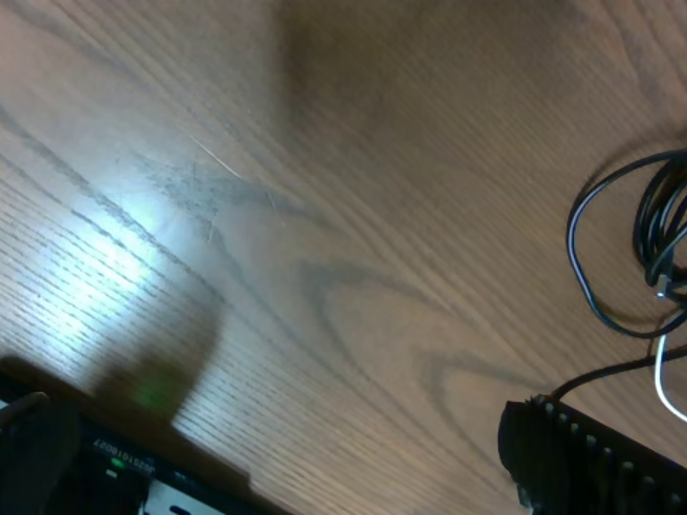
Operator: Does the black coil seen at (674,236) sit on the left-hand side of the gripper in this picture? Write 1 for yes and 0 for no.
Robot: 0
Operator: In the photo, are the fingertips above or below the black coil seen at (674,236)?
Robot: Below
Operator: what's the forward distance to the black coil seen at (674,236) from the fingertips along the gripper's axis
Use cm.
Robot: Approximately 21.0 cm
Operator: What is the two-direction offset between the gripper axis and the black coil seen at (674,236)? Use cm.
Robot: 25.5 cm right, 4.9 cm down
